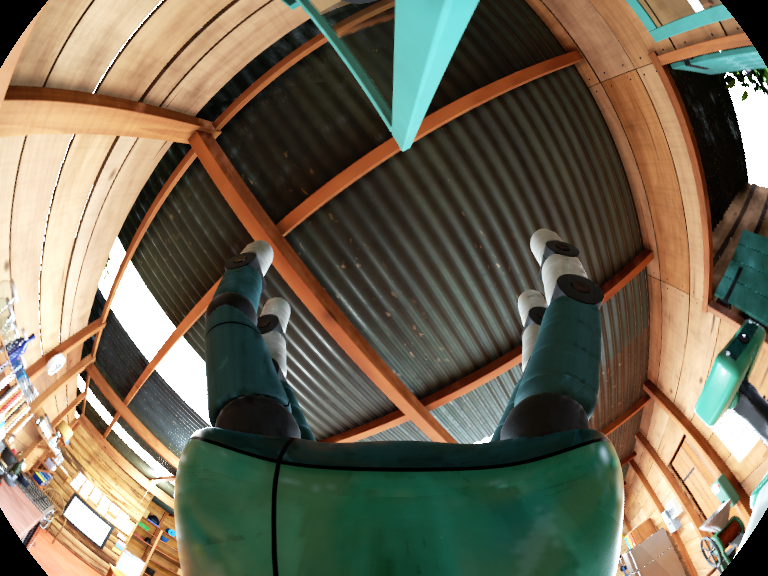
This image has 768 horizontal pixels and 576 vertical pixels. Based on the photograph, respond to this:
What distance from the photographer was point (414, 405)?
1.228m

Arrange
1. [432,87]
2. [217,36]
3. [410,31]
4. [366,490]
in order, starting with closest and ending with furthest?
[366,490] → [410,31] → [432,87] → [217,36]

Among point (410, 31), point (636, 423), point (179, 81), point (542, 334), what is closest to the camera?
point (542, 334)

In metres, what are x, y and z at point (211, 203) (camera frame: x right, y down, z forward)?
(-0.839, -0.411, 1.065)

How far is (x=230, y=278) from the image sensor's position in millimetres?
90

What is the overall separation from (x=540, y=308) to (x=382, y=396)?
1.451 metres

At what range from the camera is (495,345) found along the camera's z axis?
51.15 inches

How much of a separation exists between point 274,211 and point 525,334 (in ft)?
3.848

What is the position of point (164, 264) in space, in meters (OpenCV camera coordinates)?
(-1.279, -0.137, 1.181)

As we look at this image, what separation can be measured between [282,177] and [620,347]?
2.292 m

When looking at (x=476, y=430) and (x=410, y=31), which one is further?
(x=476, y=430)

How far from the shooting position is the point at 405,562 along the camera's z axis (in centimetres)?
1.7

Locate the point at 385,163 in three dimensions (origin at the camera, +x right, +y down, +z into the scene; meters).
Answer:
(0.006, -0.508, 1.007)

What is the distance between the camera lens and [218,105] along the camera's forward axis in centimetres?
88.6

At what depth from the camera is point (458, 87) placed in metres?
0.872

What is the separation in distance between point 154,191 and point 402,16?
64.57 inches

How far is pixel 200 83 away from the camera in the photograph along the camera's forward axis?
0.596 m

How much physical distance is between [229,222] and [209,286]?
1.248 feet

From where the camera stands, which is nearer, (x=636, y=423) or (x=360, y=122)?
(x=360, y=122)

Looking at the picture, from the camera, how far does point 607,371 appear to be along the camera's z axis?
4.566 ft

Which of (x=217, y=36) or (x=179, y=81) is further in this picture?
(x=179, y=81)

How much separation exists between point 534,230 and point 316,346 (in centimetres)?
120.5

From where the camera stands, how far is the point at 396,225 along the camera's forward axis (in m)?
1.088
